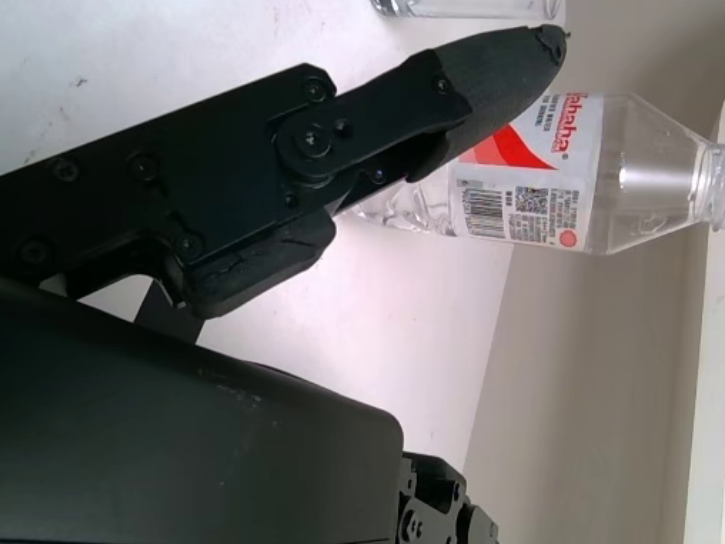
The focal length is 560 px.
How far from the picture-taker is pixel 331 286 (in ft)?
0.86

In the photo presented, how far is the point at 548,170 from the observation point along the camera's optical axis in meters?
0.20

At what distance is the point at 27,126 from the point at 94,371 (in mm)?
89

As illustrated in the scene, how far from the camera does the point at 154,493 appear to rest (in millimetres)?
61

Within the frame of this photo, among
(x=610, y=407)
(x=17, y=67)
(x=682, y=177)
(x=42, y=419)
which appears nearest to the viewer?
(x=42, y=419)

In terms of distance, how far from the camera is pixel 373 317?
0.32 meters

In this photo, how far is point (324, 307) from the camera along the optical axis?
260 millimetres

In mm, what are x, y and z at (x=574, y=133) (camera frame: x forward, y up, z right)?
(198, 49, 75)

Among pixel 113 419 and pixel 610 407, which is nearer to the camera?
pixel 113 419

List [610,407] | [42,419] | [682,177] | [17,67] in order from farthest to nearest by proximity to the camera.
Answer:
1. [610,407]
2. [682,177]
3. [17,67]
4. [42,419]

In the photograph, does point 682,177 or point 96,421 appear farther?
point 682,177

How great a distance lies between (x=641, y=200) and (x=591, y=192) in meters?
0.02

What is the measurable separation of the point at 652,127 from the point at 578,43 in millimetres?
774

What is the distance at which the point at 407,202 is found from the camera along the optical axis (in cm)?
24.2

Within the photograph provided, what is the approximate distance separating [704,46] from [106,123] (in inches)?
35.17

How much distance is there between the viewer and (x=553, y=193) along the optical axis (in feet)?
0.67

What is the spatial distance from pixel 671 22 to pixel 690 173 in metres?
0.78

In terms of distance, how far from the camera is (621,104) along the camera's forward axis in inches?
7.80

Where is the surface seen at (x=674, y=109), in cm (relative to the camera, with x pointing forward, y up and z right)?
(78.8, 23.1, 44.3)

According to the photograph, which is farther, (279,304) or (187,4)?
(279,304)

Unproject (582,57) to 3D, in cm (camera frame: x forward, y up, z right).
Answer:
(86.3, 33.1, 34.1)

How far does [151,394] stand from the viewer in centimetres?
6.1
